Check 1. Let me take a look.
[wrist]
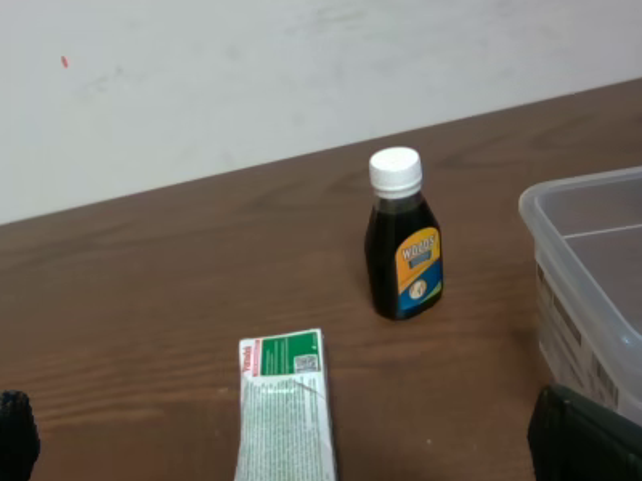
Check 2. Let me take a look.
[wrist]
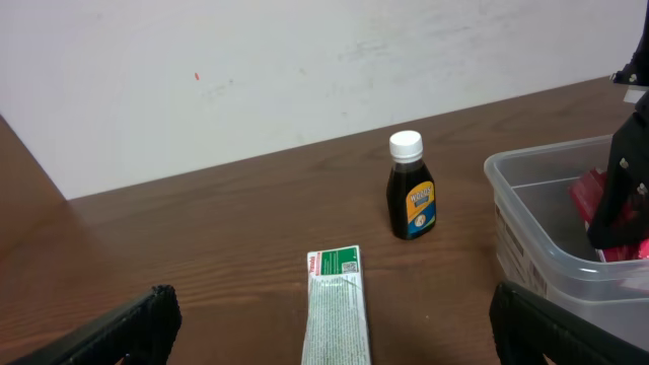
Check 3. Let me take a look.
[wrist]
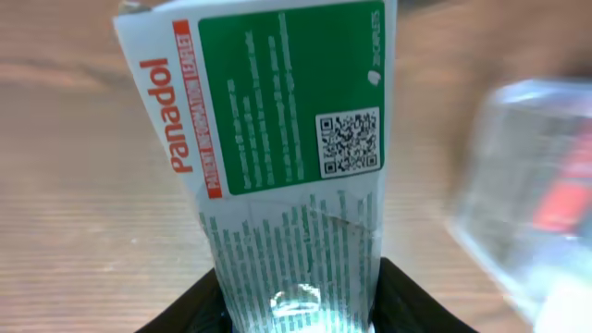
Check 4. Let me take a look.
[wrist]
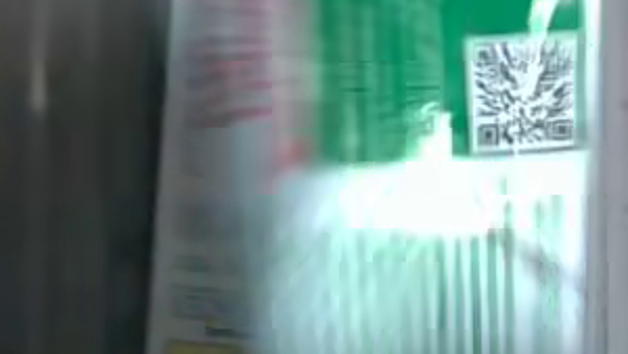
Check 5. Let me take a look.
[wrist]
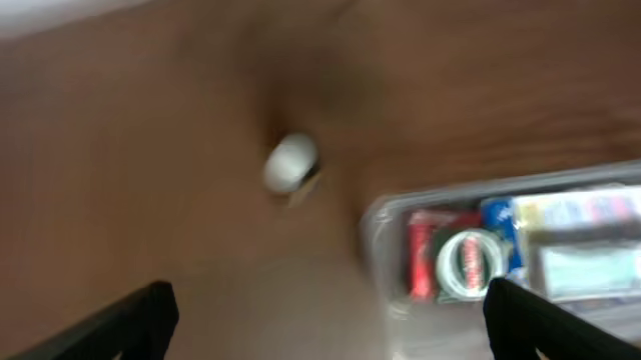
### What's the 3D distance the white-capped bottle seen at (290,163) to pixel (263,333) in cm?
19.7

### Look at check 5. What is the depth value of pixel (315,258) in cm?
35.2

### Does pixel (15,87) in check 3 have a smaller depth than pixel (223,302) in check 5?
Yes

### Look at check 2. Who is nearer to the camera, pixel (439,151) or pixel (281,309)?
pixel (281,309)

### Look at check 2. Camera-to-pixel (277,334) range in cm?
28.8

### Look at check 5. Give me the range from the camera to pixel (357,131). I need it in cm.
37.6

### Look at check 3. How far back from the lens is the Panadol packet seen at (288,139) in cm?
6.0

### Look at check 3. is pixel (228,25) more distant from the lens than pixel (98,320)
No

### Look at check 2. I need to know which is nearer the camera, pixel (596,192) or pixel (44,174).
pixel (596,192)

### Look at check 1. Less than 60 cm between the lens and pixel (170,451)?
Yes

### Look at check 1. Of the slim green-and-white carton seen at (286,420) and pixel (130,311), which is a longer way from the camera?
pixel (130,311)

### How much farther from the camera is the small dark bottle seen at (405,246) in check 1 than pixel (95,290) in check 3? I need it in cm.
11.6

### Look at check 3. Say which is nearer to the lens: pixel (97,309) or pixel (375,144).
pixel (375,144)

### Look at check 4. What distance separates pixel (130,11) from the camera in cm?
22.9

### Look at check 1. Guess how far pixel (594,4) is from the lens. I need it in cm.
57.2

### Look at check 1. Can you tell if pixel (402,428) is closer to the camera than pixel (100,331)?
Yes

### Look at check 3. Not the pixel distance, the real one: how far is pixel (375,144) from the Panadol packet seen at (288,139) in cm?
1.8

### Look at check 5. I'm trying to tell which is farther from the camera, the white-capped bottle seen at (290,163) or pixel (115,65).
pixel (115,65)

